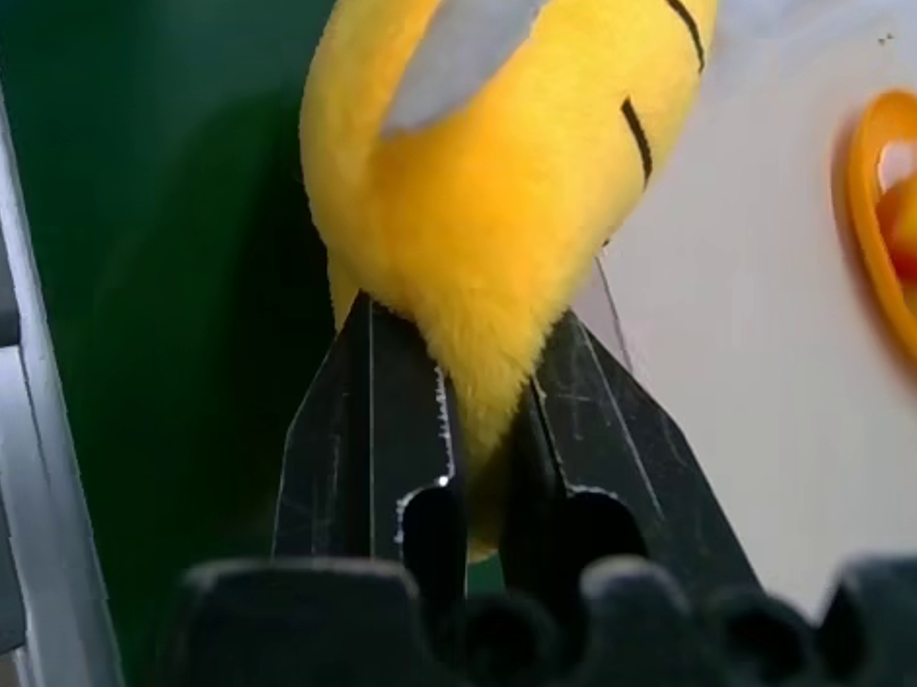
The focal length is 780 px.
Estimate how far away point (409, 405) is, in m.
0.068
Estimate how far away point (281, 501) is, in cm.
6.3
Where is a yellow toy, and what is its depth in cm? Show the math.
Location: (588, 12)
Endpoints: (314, 59), (633, 202)
Size in the image = √((633 − 314)² + (202 − 59)²) = 350 px
Actual size ≈ 4.2 cm
Depth = focal length × actual size / size in the image = 780 × 4.2 / 350 = 9.4 cm
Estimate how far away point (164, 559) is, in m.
0.106
